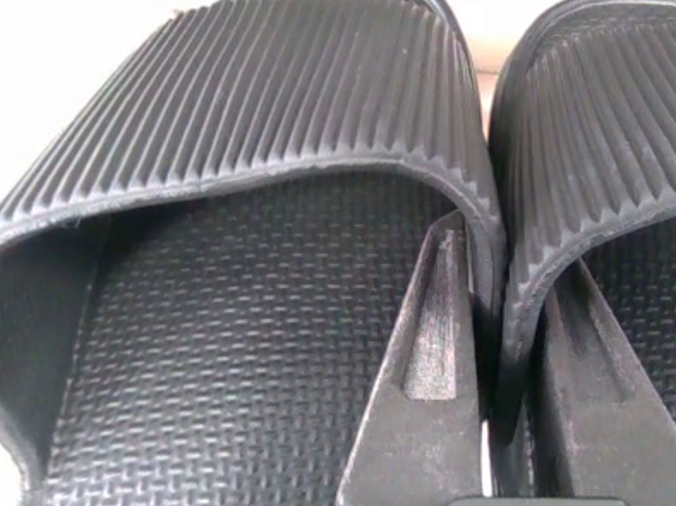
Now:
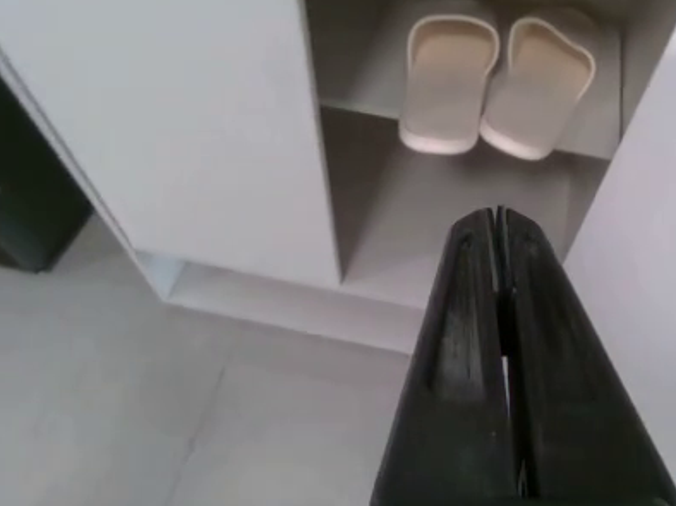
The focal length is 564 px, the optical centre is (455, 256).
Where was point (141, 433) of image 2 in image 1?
out of view
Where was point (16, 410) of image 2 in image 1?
out of view
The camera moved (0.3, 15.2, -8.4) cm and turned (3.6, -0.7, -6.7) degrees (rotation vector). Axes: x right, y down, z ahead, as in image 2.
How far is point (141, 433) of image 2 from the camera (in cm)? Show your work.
In image 1: out of view, so can't triangulate
Estimated depth ≈ 72.8 cm
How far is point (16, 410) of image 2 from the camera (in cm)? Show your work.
In image 1: out of view, so can't triangulate
Estimated depth ≈ 73.8 cm
